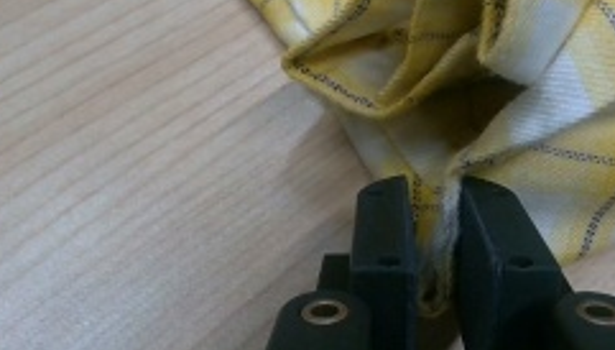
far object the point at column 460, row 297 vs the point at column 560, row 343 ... point at column 460, row 297
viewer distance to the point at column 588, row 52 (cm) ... 8.6
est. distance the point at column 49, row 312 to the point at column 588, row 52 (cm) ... 10.6
